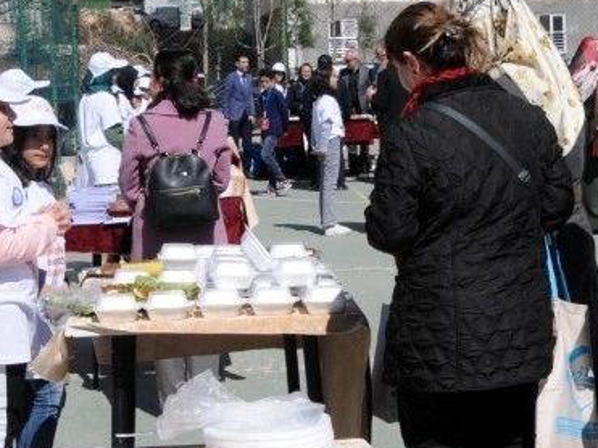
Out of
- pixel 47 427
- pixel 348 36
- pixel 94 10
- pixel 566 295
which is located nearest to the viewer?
pixel 566 295

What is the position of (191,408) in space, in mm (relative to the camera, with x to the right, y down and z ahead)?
(-293, 502, 4228)

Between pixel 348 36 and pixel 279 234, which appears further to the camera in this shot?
pixel 348 36

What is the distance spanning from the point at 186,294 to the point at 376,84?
8.67 metres

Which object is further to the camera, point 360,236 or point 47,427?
point 360,236

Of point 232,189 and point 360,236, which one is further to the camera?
point 360,236

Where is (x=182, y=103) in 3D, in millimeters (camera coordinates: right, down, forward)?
(-631, -655, 8475)

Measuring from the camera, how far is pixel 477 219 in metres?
4.87

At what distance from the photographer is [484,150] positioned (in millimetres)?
4880

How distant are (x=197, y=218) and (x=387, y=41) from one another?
3.36m

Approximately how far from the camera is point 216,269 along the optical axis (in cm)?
647

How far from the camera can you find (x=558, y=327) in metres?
5.10

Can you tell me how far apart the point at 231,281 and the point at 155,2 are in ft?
113

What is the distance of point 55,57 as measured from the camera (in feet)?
66.4

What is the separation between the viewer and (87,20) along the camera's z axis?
3923cm

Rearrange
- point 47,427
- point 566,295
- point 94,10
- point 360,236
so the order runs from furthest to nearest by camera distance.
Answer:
point 94,10
point 360,236
point 47,427
point 566,295

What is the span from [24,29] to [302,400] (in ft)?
44.7

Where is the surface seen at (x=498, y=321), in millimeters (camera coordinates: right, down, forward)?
(631, 308, 4870)

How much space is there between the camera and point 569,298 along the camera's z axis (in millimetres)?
5472

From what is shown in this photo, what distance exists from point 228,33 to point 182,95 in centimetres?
3883

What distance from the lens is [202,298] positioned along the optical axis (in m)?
5.97

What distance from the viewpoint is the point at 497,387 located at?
16.0 feet

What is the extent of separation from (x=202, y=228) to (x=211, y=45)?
36984 mm
